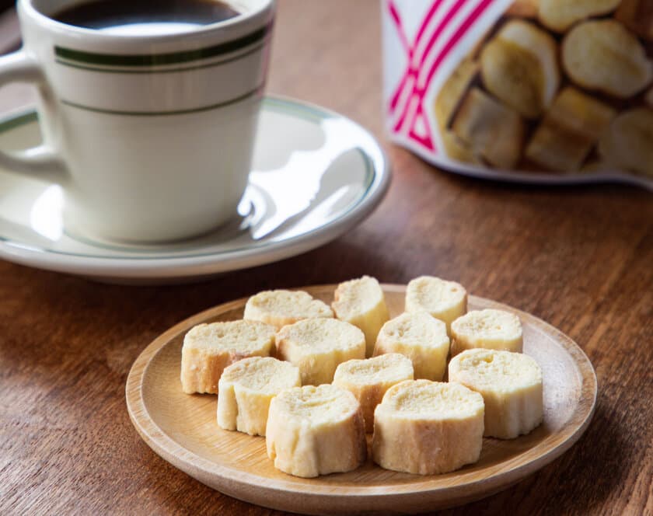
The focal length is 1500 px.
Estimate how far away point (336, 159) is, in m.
0.641
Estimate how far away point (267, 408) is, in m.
0.464
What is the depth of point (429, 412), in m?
0.450
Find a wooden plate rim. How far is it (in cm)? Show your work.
Pixel: (316, 489)
Endpoints: (133, 420), (588, 423)
Size in pixels = √((588 − 133)² + (423 − 420)²) = 455 px
True size ≈ 13.7 cm
Depth = focal length × true size ÷ size in pixels = 1500 × 13.7 ÷ 455 = 45.2 cm
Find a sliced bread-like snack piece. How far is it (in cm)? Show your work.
Pixel: (427, 427)
Endpoints: (372, 437), (483, 417)
Size in pixels = √((483 − 372)² + (437 − 417)²) = 113 px
True size ≈ 3.3 cm
Depth = focal length × true size ÷ size in pixels = 1500 × 3.3 ÷ 113 = 43.8 cm
